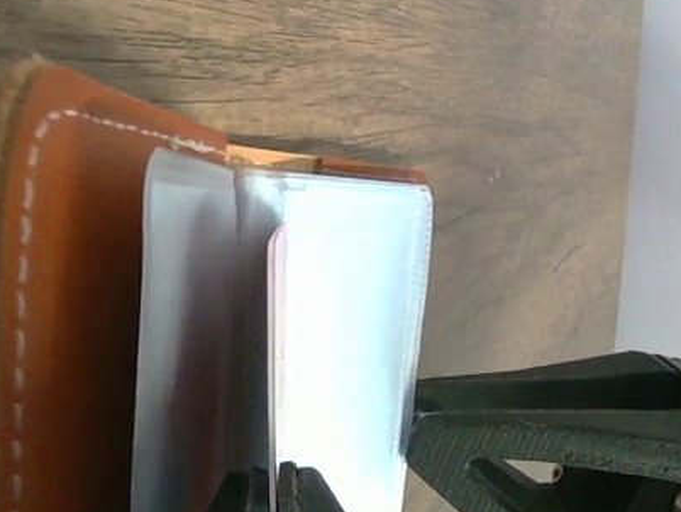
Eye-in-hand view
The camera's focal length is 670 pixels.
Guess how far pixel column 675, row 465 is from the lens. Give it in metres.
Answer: Its depth is about 0.156 metres.
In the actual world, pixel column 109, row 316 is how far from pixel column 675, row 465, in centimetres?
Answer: Straight line: 13.1 centimetres.
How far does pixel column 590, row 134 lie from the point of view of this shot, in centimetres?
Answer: 40.2 centimetres.
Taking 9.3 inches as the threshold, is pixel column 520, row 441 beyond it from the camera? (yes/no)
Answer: no
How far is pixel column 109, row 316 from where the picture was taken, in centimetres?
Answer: That's 9.1 centimetres.
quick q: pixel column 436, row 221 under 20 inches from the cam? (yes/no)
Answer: yes
